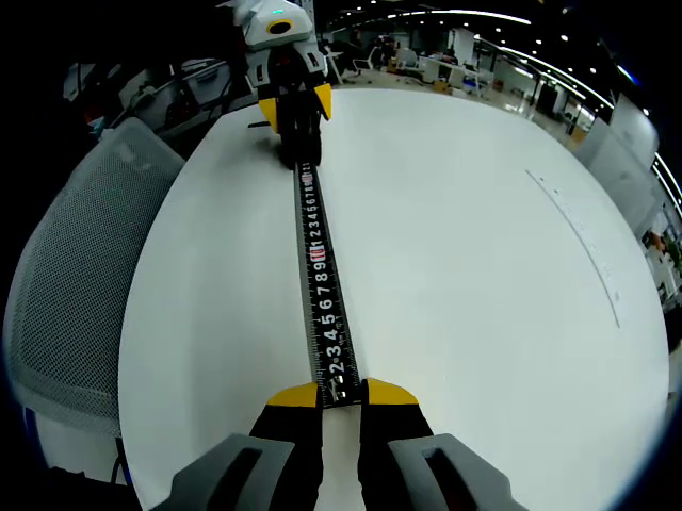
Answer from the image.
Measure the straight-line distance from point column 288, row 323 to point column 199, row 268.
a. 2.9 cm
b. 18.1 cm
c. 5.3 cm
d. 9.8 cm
d

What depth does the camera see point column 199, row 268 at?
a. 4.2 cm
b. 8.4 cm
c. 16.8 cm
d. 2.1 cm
c

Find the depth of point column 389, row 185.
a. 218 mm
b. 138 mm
a

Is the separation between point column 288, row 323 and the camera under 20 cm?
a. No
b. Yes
b

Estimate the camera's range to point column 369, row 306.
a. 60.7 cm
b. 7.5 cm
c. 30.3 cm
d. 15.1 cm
d

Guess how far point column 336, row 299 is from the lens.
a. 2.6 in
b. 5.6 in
b

